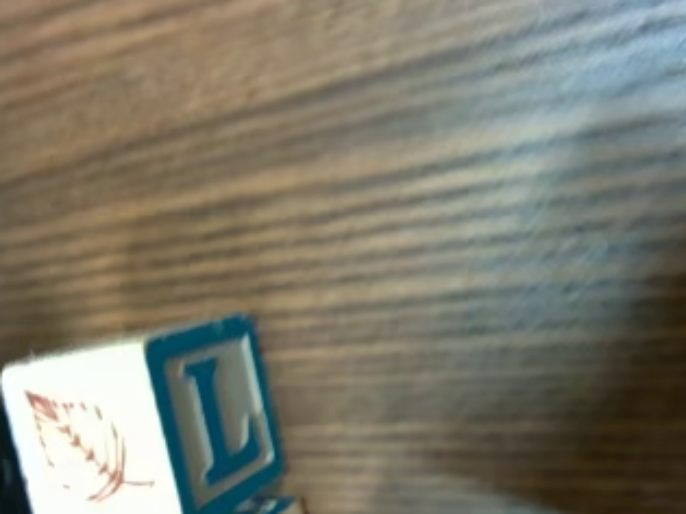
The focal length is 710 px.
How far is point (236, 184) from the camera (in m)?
0.124
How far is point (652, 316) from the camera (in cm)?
9.8
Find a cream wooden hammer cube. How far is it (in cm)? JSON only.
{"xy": [142, 414], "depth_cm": 10.1}
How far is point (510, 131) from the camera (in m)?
0.103
